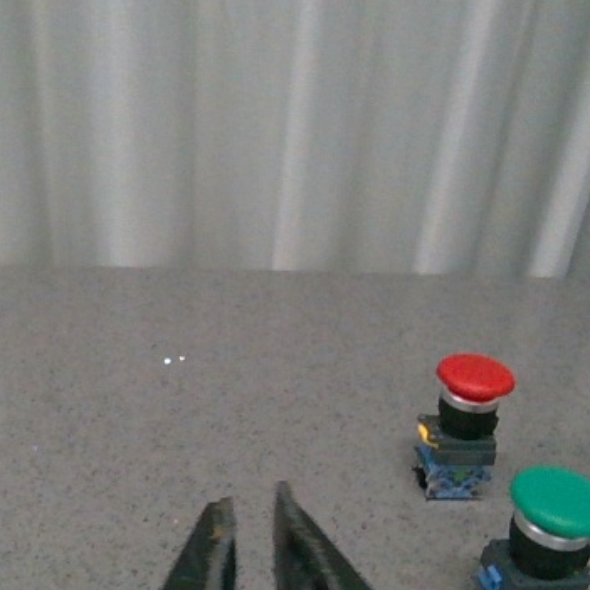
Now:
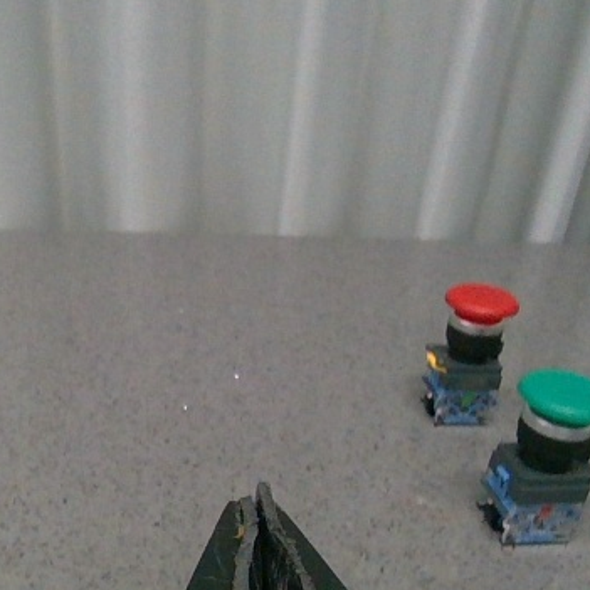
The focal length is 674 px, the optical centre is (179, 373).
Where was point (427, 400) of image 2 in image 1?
[419, 471]
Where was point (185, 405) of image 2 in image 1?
[167, 476]
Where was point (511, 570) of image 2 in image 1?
out of view
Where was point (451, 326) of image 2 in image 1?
[443, 400]
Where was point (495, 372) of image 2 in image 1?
[489, 448]
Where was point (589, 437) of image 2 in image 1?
[585, 545]
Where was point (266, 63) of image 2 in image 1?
[258, 95]
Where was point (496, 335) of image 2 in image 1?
[491, 411]
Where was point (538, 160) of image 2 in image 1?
[540, 193]
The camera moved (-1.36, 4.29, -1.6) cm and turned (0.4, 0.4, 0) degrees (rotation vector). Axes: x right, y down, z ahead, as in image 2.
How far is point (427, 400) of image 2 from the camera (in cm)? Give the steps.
In image 1: (419, 471)
Lens distortion: small
Without the rotation = (419, 471) rotated by (-0.4, -0.4, 0) degrees = (414, 476)
Disparity in y = 476 - 400 = 76 px
Pixels from centre = 476 - 373 = 103 px
Depth = (focal length * move down - pixels from centre * move ahead) / disparity = (674 * 4.29 - 103 * (-1.6)) / 76 = (2891.46 - (-164.8)) / 76 = 3056.26 / 76 = 40.2 cm
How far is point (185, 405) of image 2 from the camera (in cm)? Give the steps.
In image 1: (167, 476)
Lens distortion: small
Without the rotation = (167, 476) rotated by (-0.4, -0.4, 0) degrees = (162, 481)
Disparity in y = 481 - 405 = 76 px
Pixels from centre = 481 - 373 = 108 px
Depth = (focal length * move down - pixels from centre * move ahead) / disparity = (674 * 4.29 - 108 * (-1.6)) / 76 = (2891.46 - (-172.8)) / 76 = 3064.26 / 76 = 40.3 cm
